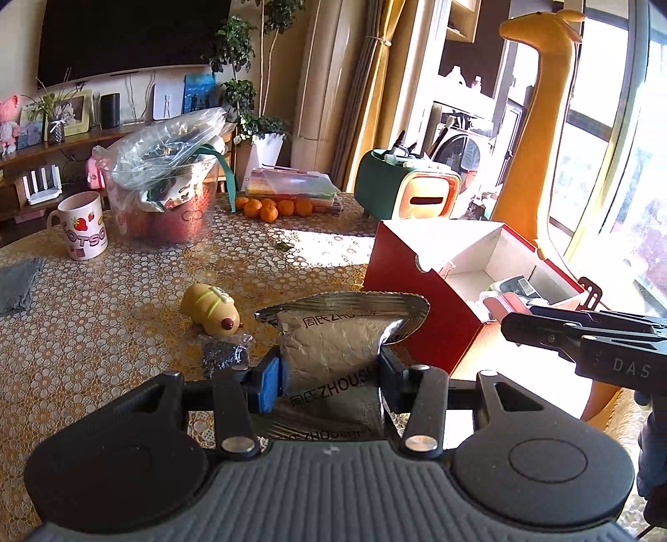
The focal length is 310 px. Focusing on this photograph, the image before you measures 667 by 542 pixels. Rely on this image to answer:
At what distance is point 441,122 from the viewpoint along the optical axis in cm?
165.4

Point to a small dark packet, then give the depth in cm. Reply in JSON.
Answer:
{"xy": [225, 355], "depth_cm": 29.3}

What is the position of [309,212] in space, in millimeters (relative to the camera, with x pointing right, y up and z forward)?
(-41, 134, 629)

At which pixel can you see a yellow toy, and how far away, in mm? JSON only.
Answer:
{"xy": [212, 311], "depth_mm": 316}

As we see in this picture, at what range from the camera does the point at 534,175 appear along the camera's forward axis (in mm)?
684

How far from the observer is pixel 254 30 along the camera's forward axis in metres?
1.318

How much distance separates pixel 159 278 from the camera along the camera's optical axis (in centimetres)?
40.4

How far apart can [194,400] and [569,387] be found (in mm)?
492

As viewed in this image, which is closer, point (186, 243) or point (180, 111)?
point (186, 243)

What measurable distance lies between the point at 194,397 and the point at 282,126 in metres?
1.874

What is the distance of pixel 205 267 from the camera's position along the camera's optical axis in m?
0.442

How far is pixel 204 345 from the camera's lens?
11.70 inches

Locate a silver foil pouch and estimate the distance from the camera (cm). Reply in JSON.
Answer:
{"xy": [333, 350], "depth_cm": 13.4}

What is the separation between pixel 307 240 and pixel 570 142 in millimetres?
2880

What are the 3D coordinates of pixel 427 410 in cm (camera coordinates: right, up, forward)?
(2.5, -3.4, 7.3)

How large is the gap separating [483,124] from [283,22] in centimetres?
153.0

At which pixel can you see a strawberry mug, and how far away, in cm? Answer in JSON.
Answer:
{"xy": [84, 229], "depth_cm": 37.6}

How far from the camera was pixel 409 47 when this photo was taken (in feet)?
4.311

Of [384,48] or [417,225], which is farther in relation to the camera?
[384,48]

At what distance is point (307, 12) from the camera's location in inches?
52.63

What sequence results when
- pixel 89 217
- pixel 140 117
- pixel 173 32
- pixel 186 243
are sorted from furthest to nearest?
pixel 140 117 > pixel 173 32 > pixel 186 243 > pixel 89 217
